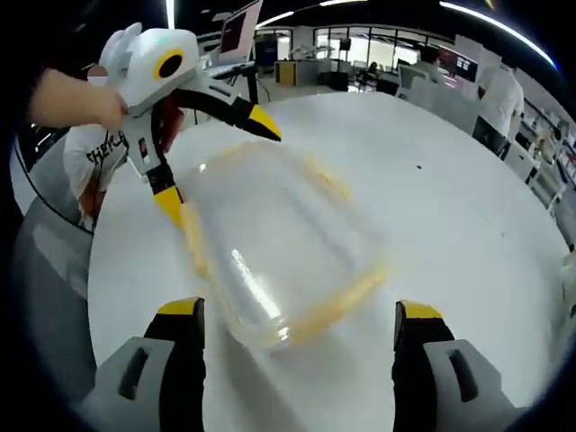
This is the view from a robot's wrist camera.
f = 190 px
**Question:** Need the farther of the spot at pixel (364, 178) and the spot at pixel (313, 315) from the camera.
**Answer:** Probably the spot at pixel (364, 178).

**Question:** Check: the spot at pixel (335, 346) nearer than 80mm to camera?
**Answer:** No

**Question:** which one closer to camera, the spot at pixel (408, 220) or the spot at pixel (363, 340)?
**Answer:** It's the spot at pixel (363, 340).

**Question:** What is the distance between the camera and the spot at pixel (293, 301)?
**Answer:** Maybe 157mm.

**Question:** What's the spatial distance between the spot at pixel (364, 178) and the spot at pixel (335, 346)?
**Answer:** My estimate is 227mm.

